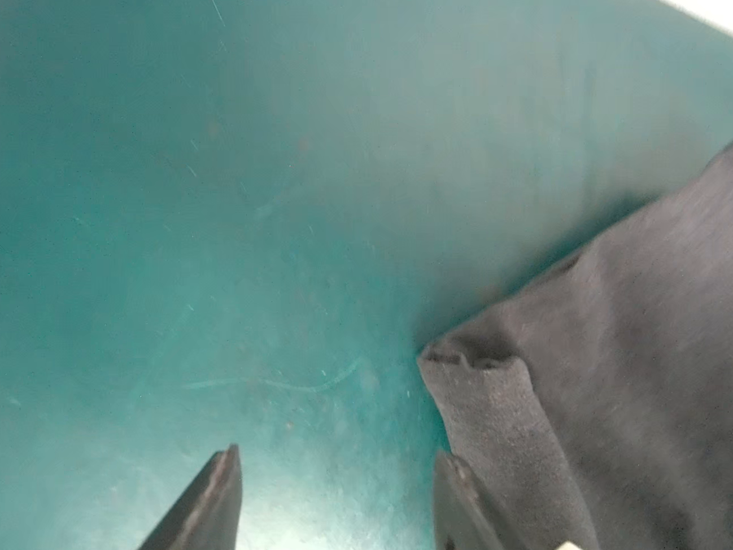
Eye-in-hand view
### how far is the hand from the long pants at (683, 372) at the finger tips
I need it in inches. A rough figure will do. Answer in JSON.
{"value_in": 11}

